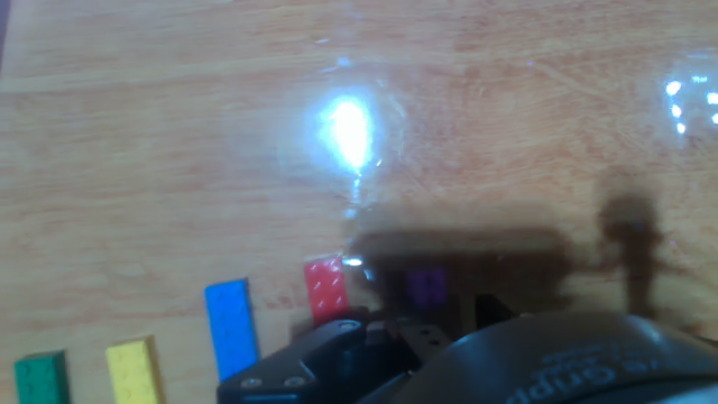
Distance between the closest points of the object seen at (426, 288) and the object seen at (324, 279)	27 mm
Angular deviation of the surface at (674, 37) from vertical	90 deg
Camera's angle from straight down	1 deg
